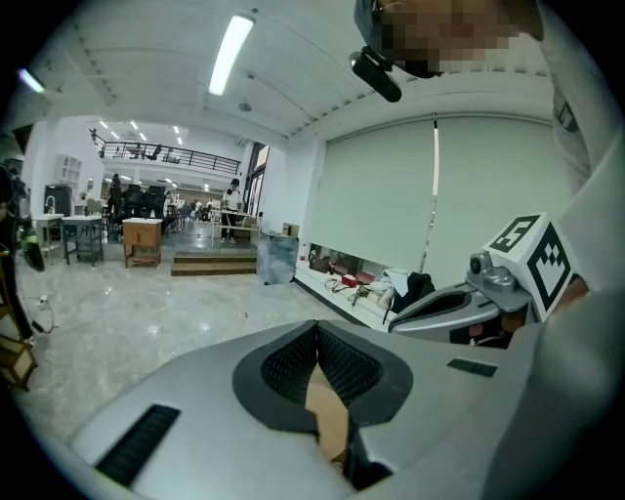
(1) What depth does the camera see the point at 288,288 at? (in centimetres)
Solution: 226 cm
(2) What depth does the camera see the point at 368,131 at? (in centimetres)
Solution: 167 cm
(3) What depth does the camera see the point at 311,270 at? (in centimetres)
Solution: 223 cm
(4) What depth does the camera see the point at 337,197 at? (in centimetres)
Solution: 211 cm
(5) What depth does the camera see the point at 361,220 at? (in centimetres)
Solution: 181 cm
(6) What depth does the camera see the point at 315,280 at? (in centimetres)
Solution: 212 cm
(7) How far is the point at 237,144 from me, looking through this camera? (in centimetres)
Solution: 425 cm
